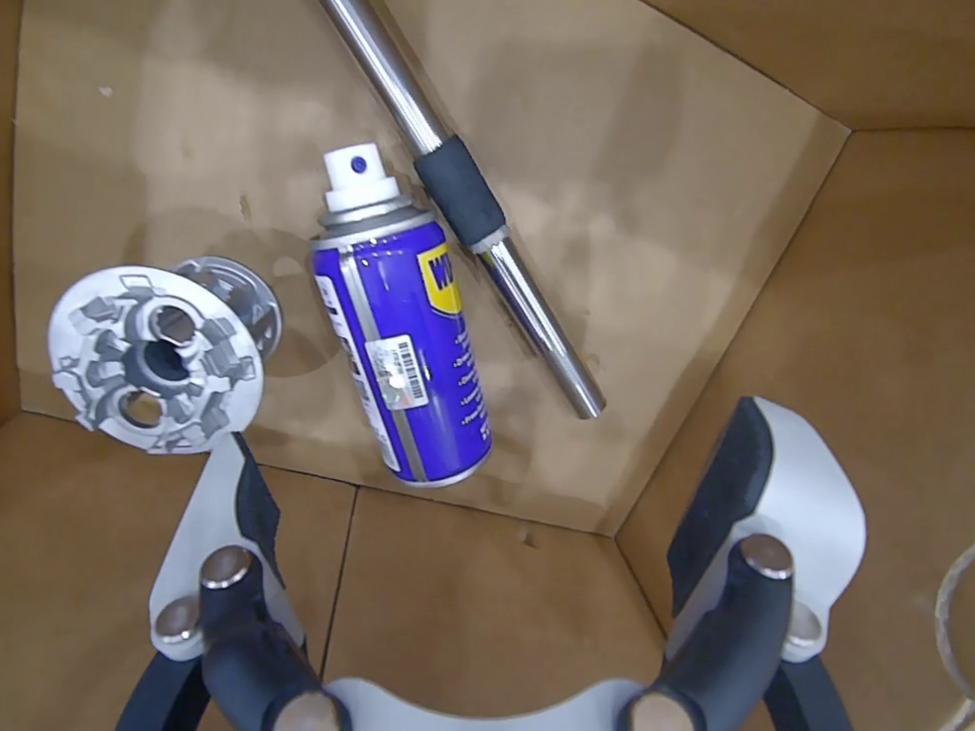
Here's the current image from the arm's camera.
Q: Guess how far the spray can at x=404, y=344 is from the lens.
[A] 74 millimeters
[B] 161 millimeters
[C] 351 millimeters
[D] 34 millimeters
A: B
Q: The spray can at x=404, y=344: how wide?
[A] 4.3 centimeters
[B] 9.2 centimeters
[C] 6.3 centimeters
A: A
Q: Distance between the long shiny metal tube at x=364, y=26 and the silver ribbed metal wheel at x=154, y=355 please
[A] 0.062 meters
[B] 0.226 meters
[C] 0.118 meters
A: C
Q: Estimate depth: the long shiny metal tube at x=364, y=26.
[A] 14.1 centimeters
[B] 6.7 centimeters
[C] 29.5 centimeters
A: A
